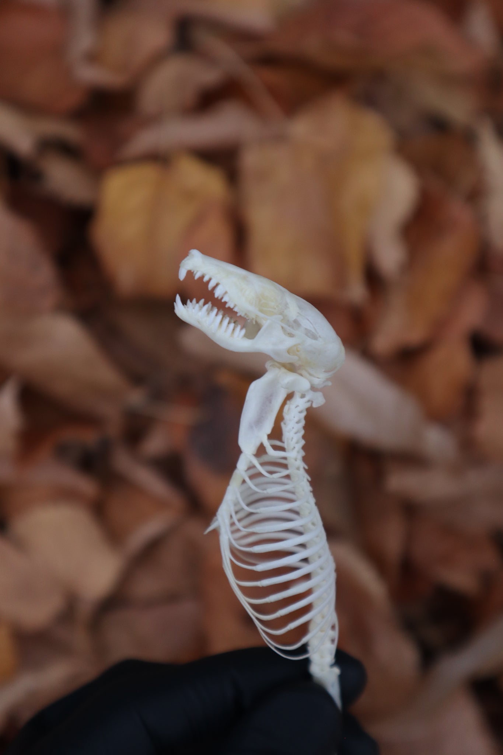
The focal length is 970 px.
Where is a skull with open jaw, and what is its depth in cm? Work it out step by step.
Location: (262, 320)
Opposite edges: (180, 272), (341, 364)
Size in the image = √((341 − 180)² + (364 − 272)²) = 185 px
True size ≈ 4.0 cm
Distance from the camera = focal length × true size ÷ size in the image = 970 × 4.0 ÷ 185 = 21.0 cm
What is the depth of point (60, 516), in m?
0.345
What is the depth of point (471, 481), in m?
0.352
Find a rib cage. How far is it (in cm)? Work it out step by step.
Location: (283, 549)
Opposite edges: (285, 406), (335, 696)
Size in the image = √((335 − 285)² + (696 − 406)²) = 294 px
True size ≈ 6.9 cm
Distance from the camera = focal length × true size ÷ size in the image = 970 × 6.9 ÷ 294 = 22.8 cm
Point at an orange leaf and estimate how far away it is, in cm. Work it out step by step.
Location: (428, 272)
Opposite edges: (394, 352), (460, 200)
Size in the image = √((460 − 394)² + (352 − 200)²) = 166 px
True size ≈ 6.2 cm
Distance from the camera = focal length × true size ÷ size in the image = 970 × 6.2 ÷ 166 = 36.2 cm
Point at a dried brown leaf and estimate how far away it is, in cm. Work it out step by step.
Location: (315, 198)
Opposite edges: (294, 291), (339, 94)
Size in the image = √((339 − 294)² + (291 − 94)²) = 202 px
True size ≈ 7.4 cm
Distance from the camera = focal length × true size ÷ size in the image = 970 × 7.4 ÷ 202 = 35.5 cm
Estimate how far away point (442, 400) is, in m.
0.365
